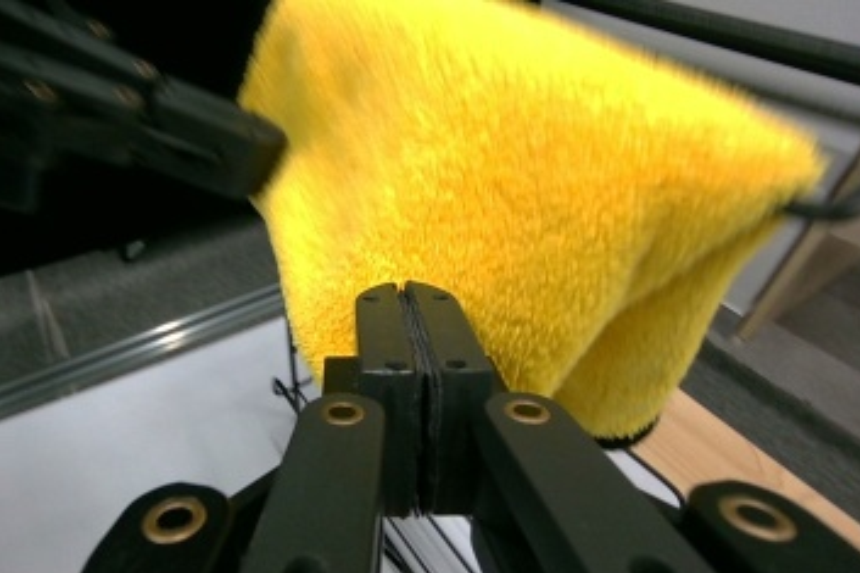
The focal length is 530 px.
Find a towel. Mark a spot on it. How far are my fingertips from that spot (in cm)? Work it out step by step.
Where the fingertips would meet: at (396, 323), depth ≈ 11.2 cm
Towel: at (529, 169), depth ≈ 11.1 cm
Forward = object depth - fingertip depth = 11.1 - 11.2 = -0.1 cm
Right of the fingertips ≈ 2.8 cm
Down from the fingertips ≈ -3.2 cm
Total distance = sqrt(forward^2 + right^2 + down^2) = sqrt((-0.1)^2 + 2.8^2 + (-3.2)^2) = 4.3 cm
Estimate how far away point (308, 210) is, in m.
0.159
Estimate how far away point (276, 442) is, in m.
0.358
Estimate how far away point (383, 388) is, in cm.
7.8
